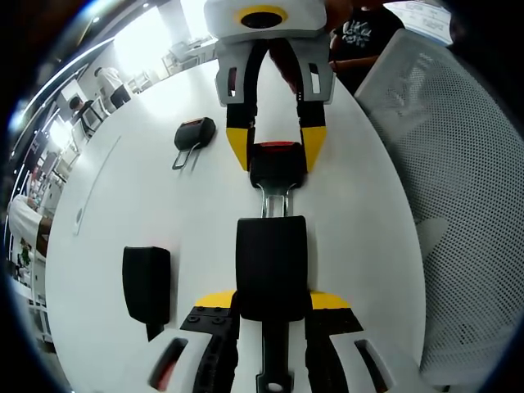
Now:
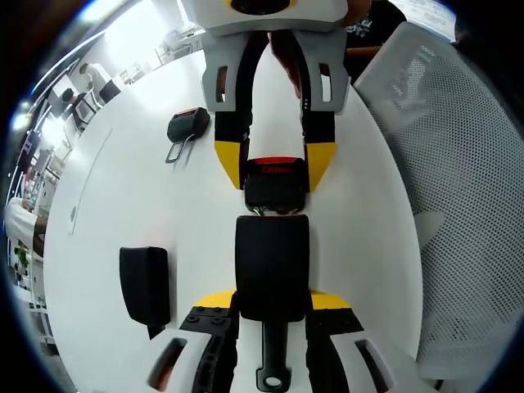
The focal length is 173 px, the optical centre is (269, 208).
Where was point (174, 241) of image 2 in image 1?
[178, 244]
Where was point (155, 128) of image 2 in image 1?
[162, 136]
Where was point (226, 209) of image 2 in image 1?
[228, 211]
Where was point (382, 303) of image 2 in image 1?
[383, 307]
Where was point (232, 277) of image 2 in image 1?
[232, 278]
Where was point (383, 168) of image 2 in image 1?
[382, 174]
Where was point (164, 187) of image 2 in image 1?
[170, 192]
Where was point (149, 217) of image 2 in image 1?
[154, 220]
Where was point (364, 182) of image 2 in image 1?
[363, 188]
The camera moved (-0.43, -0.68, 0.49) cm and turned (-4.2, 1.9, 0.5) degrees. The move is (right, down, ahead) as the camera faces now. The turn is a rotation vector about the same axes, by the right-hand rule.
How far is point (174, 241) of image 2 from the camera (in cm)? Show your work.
In image 1: (178, 244)
Lens distortion: too large to triangulate
Depth ≈ 14.3 cm
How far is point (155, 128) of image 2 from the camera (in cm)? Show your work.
In image 1: (162, 136)
Lens distortion: too large to triangulate
Depth ≈ 21.2 cm
